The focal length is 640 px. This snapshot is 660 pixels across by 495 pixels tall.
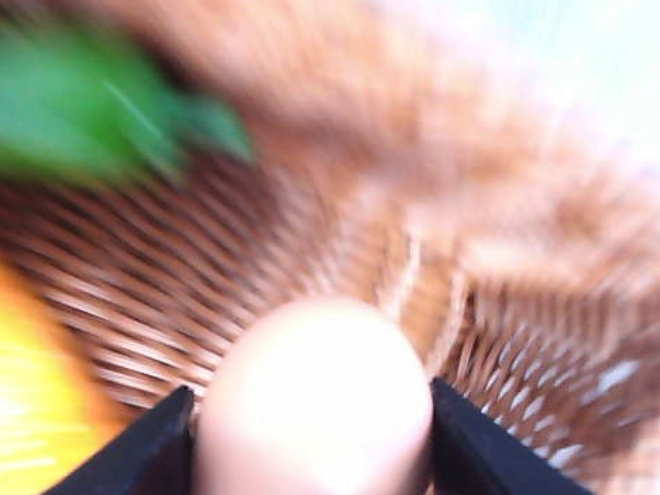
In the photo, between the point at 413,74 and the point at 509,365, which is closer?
the point at 413,74

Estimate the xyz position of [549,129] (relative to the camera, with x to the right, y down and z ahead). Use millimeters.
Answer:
(43, -23, 126)

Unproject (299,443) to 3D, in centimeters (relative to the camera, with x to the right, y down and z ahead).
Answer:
(-0.4, 2.8, 9.3)

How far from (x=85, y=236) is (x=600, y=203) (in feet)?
0.429

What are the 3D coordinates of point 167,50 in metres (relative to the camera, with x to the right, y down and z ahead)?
(-0.036, -0.043, 0.139)

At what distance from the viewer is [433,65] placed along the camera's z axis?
0.121 metres

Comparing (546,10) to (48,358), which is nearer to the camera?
(48,358)

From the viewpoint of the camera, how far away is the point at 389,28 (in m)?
0.120

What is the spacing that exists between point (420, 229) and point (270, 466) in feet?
0.317

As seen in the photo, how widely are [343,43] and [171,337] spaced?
105 millimetres

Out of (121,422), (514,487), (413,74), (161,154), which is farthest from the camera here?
(121,422)

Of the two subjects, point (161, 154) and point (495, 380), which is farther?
point (495, 380)

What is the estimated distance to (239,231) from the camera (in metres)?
0.181

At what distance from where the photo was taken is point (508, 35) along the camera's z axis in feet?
0.593

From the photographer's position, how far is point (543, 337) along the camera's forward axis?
173 millimetres

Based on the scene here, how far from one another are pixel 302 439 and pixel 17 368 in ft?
0.279

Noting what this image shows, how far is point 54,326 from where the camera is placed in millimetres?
162

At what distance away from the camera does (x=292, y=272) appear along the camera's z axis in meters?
0.186

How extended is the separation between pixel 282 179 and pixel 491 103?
7.0 cm

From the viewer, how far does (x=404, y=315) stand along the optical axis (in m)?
0.191

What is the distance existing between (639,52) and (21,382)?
0.603ft

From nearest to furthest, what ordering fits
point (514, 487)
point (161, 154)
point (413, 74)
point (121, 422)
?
point (514, 487) → point (413, 74) → point (161, 154) → point (121, 422)

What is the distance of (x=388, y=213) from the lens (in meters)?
0.175
